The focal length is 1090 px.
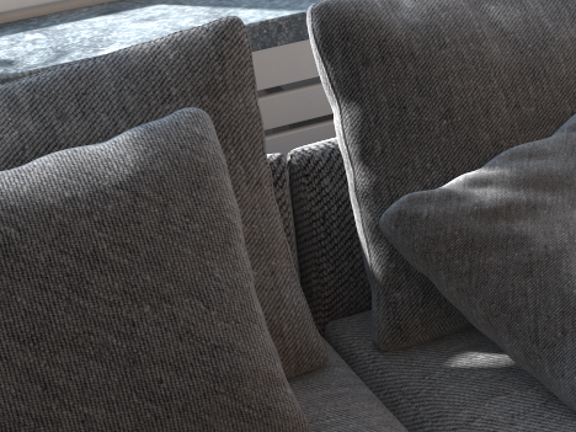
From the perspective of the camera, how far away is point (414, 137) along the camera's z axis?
153cm

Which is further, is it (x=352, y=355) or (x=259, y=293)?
(x=352, y=355)

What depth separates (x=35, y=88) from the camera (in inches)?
55.8

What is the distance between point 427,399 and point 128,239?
0.47 m

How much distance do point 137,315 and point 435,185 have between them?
0.49 meters

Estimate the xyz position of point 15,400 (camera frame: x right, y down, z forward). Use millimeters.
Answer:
(-308, 208, 1207)

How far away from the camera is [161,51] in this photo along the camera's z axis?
1.46 m

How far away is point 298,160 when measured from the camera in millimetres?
1620

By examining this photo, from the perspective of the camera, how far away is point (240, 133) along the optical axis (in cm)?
148

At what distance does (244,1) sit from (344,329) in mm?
599

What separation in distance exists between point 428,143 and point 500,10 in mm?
235

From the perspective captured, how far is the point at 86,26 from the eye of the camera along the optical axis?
72.3 inches

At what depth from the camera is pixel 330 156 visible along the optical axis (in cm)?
163

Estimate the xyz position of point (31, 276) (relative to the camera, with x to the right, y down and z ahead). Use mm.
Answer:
(-293, 69, 1234)

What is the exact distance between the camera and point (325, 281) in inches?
65.8

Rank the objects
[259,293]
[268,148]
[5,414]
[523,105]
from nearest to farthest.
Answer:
[5,414]
[259,293]
[523,105]
[268,148]

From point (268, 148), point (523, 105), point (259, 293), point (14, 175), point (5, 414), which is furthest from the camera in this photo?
point (268, 148)

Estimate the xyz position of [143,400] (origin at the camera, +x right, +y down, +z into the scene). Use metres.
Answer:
(-0.17, 0.21, 1.25)

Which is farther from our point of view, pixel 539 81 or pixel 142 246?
pixel 539 81

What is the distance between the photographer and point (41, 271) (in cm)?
124

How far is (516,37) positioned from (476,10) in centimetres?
7

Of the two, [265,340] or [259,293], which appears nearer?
[265,340]

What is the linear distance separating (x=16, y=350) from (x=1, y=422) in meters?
0.08
